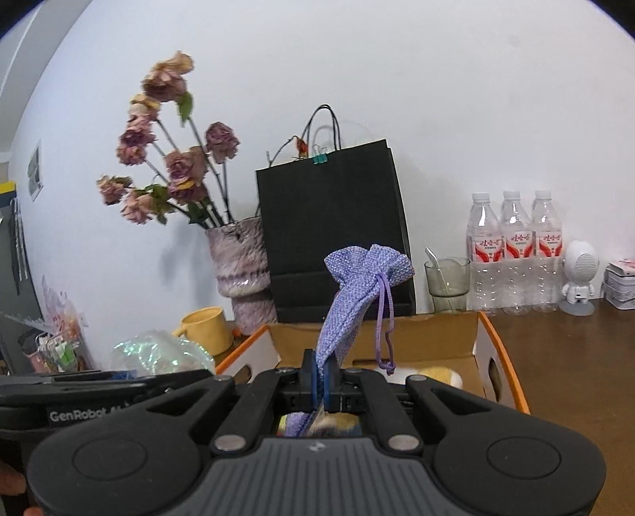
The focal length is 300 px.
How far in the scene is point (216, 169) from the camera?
2.092 ft

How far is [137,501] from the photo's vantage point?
0.032 meters

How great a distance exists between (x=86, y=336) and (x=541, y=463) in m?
1.865

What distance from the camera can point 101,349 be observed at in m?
1.226

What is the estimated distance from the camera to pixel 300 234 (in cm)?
51.2

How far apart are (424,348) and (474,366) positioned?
7.9cm

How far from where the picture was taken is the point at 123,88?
0.694 metres

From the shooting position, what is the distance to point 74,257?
108.8 centimetres

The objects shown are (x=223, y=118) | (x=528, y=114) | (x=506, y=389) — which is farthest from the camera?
(x=223, y=118)

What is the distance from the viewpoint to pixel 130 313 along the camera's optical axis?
3.237 ft

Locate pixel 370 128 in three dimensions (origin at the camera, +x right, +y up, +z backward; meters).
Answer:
(0.101, 0.305, -0.507)

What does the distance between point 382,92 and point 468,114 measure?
0.171m

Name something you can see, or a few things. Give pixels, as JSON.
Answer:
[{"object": "purple drawstring pouch", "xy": [357, 293]}]

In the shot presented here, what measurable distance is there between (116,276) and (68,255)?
0.555m

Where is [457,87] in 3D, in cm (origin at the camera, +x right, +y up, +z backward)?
(26.2, 37.3, -41.7)

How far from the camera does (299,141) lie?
498mm

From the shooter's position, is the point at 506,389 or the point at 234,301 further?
the point at 234,301
